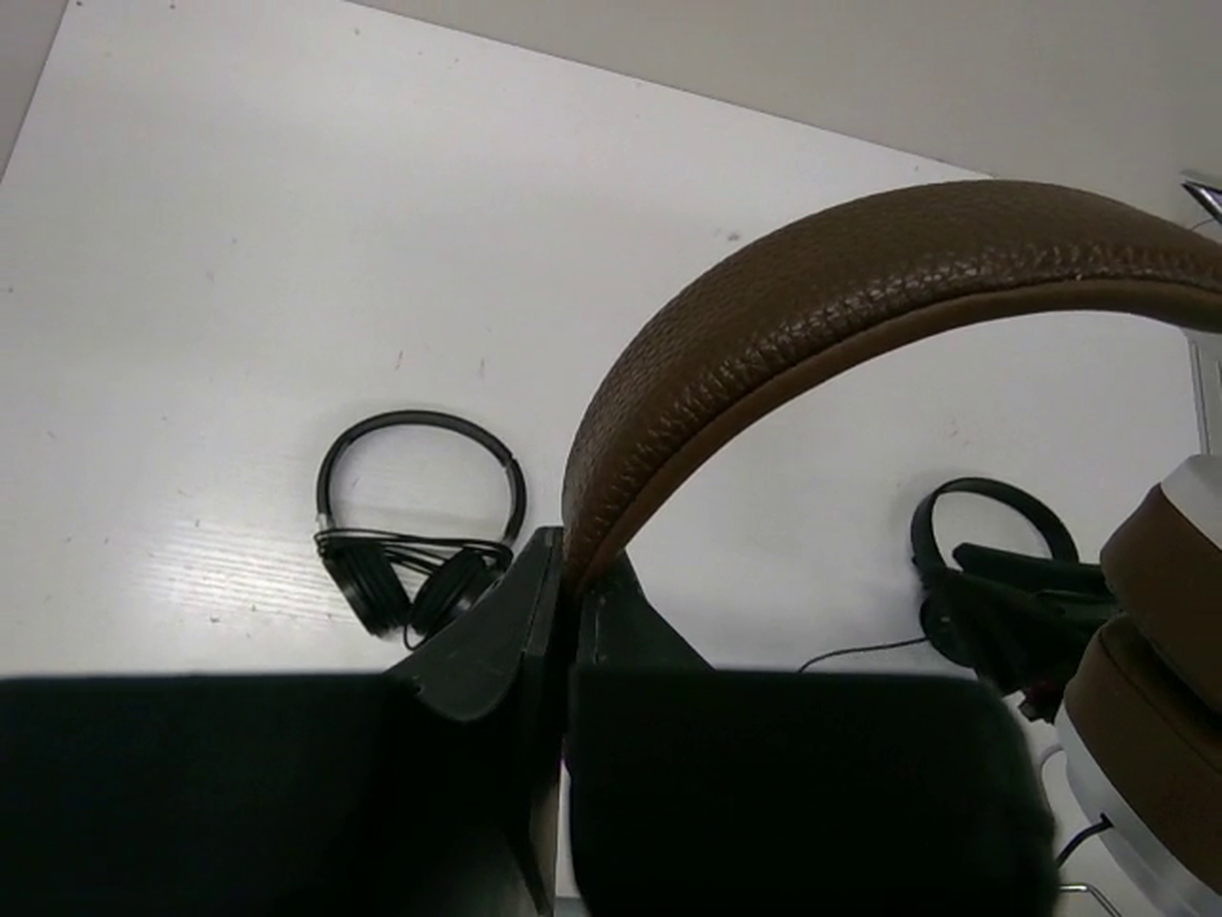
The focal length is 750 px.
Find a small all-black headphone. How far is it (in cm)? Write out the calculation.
Location: (464, 568)
Endpoints: (330, 572), (510, 453)
Span in the image = √((510 - 330)² + (572 - 453)²) = 216 px
True span ≈ 15.7 cm
Depth = focal length · true span / span in the image = 750 · 15.7 / 216 = 54.5 cm
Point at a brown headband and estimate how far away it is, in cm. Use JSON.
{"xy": [863, 277], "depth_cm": 9.1}
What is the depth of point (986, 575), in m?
0.458
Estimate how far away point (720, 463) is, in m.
0.629
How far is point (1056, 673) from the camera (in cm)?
39.6
